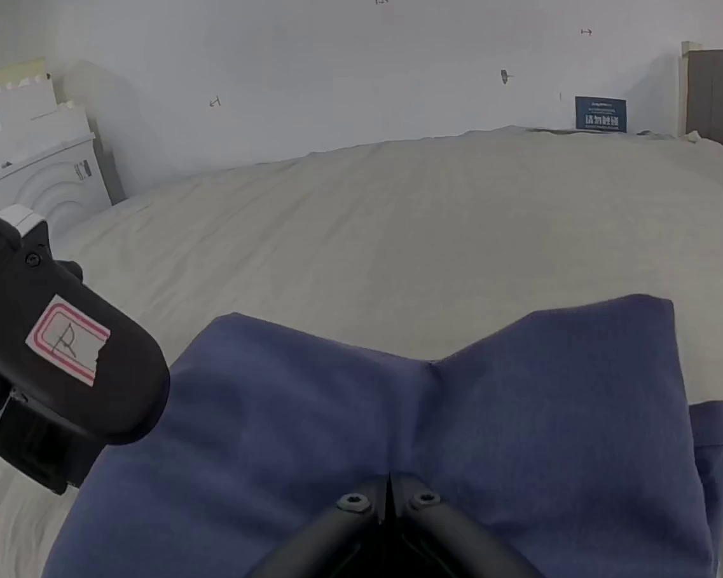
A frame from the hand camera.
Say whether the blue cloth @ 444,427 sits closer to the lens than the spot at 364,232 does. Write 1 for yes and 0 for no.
1
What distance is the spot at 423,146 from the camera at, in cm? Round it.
77 centimetres.
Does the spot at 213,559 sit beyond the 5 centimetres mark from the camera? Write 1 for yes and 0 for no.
1
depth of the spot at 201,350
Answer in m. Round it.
0.16 metres.
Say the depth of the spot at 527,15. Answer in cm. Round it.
80 centimetres.
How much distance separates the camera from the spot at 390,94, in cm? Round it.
103 centimetres.
